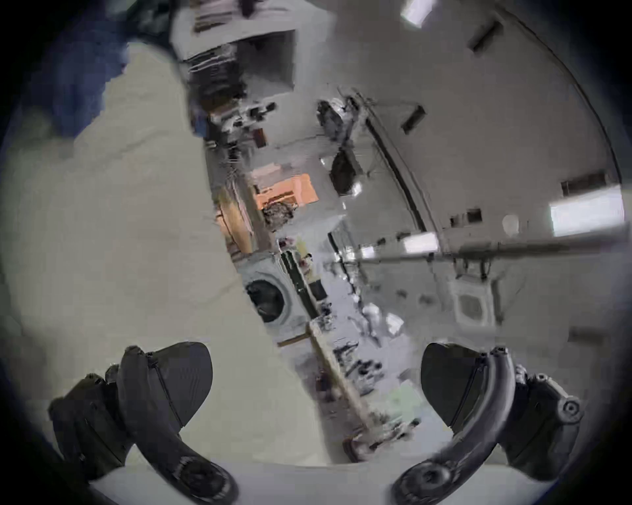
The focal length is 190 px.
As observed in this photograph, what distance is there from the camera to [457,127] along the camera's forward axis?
2871 mm

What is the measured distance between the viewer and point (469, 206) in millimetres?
3666

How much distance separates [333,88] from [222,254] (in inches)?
285.48

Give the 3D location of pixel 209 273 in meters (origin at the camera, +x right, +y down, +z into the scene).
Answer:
(-0.362, 0.071, 0.569)

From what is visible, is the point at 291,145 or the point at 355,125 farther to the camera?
the point at 291,145

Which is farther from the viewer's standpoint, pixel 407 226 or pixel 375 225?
pixel 375 225

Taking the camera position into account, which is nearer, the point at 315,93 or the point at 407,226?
the point at 315,93

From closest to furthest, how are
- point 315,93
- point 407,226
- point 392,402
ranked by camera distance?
point 392,402 → point 315,93 → point 407,226

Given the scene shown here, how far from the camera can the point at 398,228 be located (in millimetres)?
7447

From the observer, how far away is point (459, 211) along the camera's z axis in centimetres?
403.4

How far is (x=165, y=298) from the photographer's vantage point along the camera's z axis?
0.312 metres

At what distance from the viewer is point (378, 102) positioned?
454.7cm

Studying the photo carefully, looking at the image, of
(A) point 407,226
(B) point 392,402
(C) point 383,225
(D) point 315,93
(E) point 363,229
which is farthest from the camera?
(E) point 363,229

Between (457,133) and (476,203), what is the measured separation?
1773mm

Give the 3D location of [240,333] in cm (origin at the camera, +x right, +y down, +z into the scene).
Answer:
(-26.6, 28.4, 58.7)

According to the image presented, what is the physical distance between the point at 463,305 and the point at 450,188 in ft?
10.130

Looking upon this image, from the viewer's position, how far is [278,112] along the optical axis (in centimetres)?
441.5

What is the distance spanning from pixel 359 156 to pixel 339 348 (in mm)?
7629

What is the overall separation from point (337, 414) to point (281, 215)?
4.541 meters

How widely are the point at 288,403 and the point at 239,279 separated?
60.5 centimetres

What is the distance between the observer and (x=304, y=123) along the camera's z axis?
535.9 centimetres

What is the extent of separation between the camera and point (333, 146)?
19.677 ft

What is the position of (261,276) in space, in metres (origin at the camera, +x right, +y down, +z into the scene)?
(-0.417, 0.186, 1.399)
